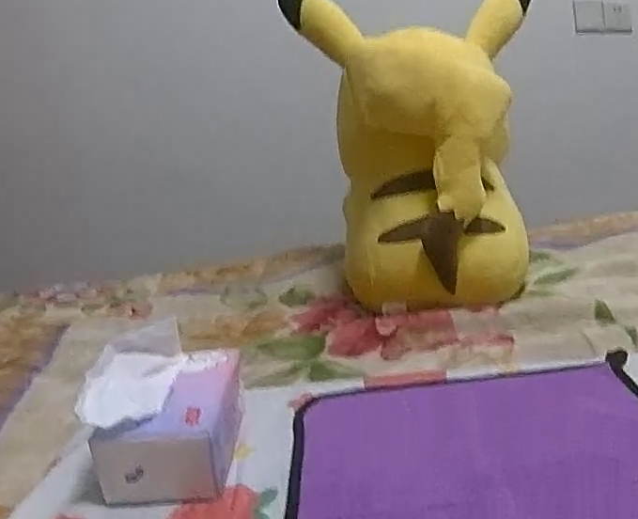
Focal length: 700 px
Can you tell how far the purple towel @ (492, 473) is from the camera?
45.2 centimetres
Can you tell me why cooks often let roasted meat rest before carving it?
Resting helps the meat hold on to its juices when it is cut.
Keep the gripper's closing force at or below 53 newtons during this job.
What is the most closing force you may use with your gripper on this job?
I may use a closing force of up to 53 newtons.
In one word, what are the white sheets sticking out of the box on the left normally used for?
Wiping
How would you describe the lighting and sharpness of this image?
Dim lighting, soft and slightly blurry
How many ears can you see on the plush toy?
I can see two ears on the plush toy.
